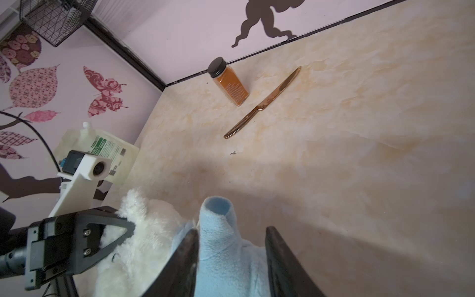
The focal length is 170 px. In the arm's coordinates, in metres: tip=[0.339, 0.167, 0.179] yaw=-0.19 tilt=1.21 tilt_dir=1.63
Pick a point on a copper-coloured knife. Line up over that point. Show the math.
Copper-coloured knife: at (284, 85)
Going straight down, the gripper lands at: (305, 259)
Offset right in the picture ≈ 0.041 m (as if seen from straight overhead; perspective puts the point's pixel left of the landing spot)
Offset up in the picture ≈ 0.288 m
Picture right, in the arm's axes = (cos(yaw), sin(yaw)) = (cos(-0.19), sin(-0.19)) = (0.982, -0.189)
Picture up, in the arm's axes = (-sin(yaw), cos(yaw)) = (0.189, 0.982)
Move = offset right · picture right + offset up · picture up = 0.041 · (0.982, -0.189) + 0.288 · (0.189, 0.982) = (0.095, 0.275) m
Target = tip + move = (0.339, 0.167) + (0.095, 0.275) = (0.434, 0.442) m
Distance to move = √(0.095² + 0.275²) = 0.291 m
Lined up to begin with (within 0.02 m)? 0.291 ≥ 0.02, so no
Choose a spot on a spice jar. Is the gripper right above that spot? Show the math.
Spice jar: at (221, 72)
Going straight down, the gripper lands at: (305, 259)
Offset right in the picture ≈ -0.059 m
Offset up in the picture ≈ 0.303 m
Picture right, in the arm's axes = (cos(yaw), sin(yaw)) = (cos(-0.19), sin(-0.19)) = (0.982, -0.189)
Picture up, in the arm's axes = (-sin(yaw), cos(yaw)) = (0.189, 0.982)
Move = offset right · picture right + offset up · picture up = -0.059 · (0.982, -0.189) + 0.303 · (0.189, 0.982) = (-0.001, 0.309) m
Target = tip + move = (0.339, 0.167) + (-0.001, 0.309) = (0.338, 0.476) m
Distance to move = √((-0.001)² + 0.309²) = 0.309 m
Lined up (within 0.02 m)? 0.309 ≥ 0.02, so no
